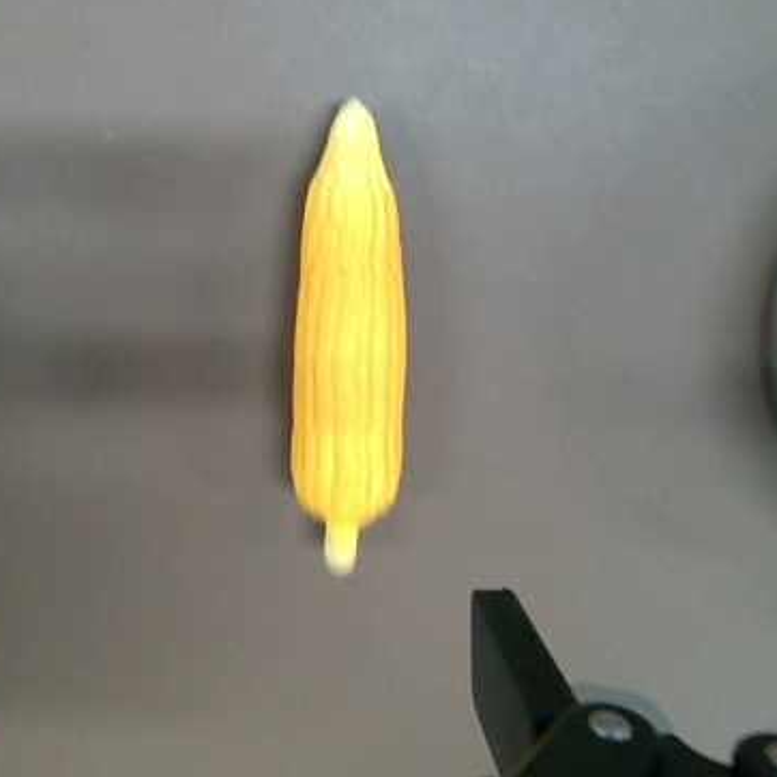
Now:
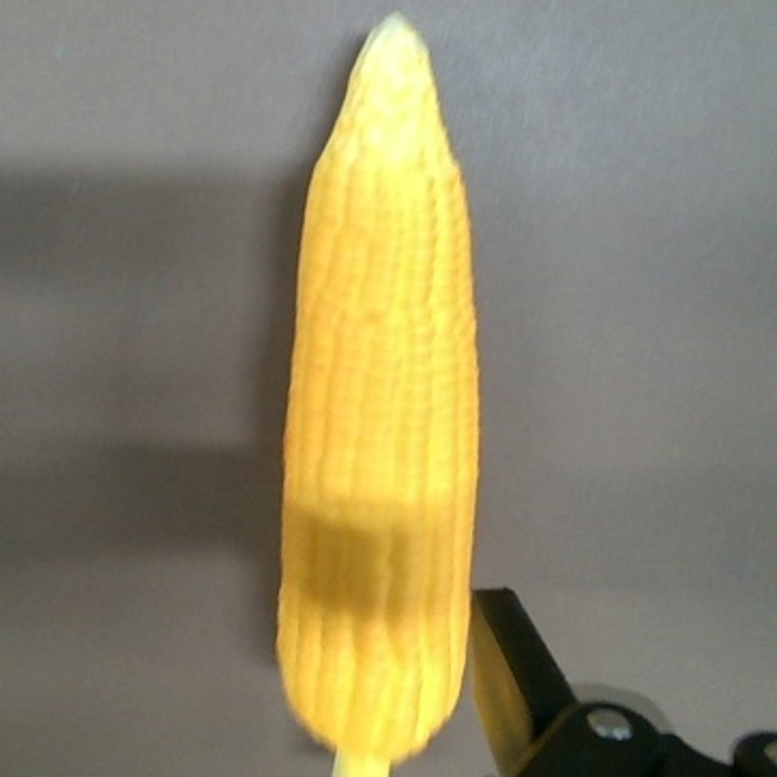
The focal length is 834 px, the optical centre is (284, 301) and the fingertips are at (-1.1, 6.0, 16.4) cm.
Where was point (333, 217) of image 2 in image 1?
[319, 217]
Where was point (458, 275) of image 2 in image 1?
[391, 250]
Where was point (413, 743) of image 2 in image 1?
[369, 513]
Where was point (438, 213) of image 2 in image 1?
[379, 214]
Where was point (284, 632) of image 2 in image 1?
[294, 451]
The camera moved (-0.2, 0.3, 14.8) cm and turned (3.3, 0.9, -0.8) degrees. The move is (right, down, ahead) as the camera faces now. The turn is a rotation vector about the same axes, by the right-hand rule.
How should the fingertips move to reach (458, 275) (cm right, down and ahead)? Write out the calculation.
In image 1: (391, 250)
Lens distortion: small
With the camera's turn undone = (391, 250) rotated by (-3.3, -0.9, 0.8) degrees = (378, 300)
Disparity in x = 378 - 458 = -80 px
Pixels from centre = 378 - 284 = 94 px
Depth = (focal length * move right - pixels from centre * move ahead) / disparity = (834 * (-0.2) - 94 * 14.8) / (-80) = (-166.8 - 1391.2) / (-80) = -1558 / (-80) = 19.5 cm
Right of the camera = (x - centre x) * depth / focal length = (458 - 284) * 19.5 / 834 = 4.1 cm
Down from the camera = (y - centre y) * depth / focal length = (275 - 301) * 19.5 / 834 = -0.6 cm
Offset = (right, down, depth) - fingertips = (4.1, -0.6, 19.5) - (-1.1, 6.0, 16.4) = (5.2, -6.6, 3.1) cm
Would closing now pinch that exact spot? no
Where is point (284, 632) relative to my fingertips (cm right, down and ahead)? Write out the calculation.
In image 1: (294, 451)
Lens distortion: small
With the camera's turn undone = (294, 451) rotated by (-3.3, -0.9, 0.8) degrees = (278, 501)
Disparity in y = 501 - 632 = -131 px
Pixels from centre = 501 - 301 = 200 px
Depth = (focal length * move down - pixels from centre * move ahead) / disparity = (834 * 0.3 - 200 * 14.8) / (-131) = (250.2 - 2960) / (-131) = -2709.8 / (-131) = 20.7 cm
Right of the camera = (x - centre x) * depth / focal length = (284 - 284) * 20.7 / 834 = 0.0 cm
Down from the camera = (y - centre y) * depth / focal length = (632 - 301) * 20.7 / 834 = 8.2 cm
Offset = (right, down, depth) - fingertips = (0.0, 8.2, 20.7) - (-1.1, 6.0, 16.4) = (1.1, 2.2, 4.3) cm
Would closing now pinch that exact spot? no
